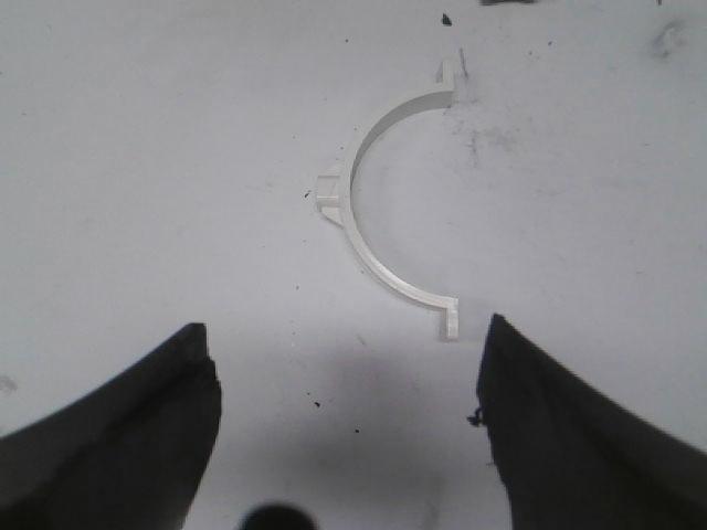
**how far away is point <603, 18> from the camera in this shot
Report lengths in inches. Format: JSON**
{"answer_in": 12.7}

**So how far away from us is point <307, 425> in this picture in inches? Format: JSON**
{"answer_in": 10.6}

**distance camera point <581, 336>
Report lengths in inches. Format: JSON**
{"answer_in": 11.0}

